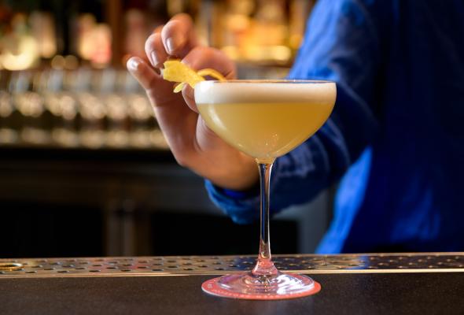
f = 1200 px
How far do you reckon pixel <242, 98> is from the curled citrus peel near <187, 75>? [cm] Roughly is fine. That's roughly 4 centimeters.
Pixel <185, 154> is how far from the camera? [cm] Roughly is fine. Roughly 109 centimeters.
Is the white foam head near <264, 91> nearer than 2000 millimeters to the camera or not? yep
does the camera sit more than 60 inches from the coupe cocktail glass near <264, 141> nope
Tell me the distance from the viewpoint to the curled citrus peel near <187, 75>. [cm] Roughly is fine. Close to 87 centimeters.
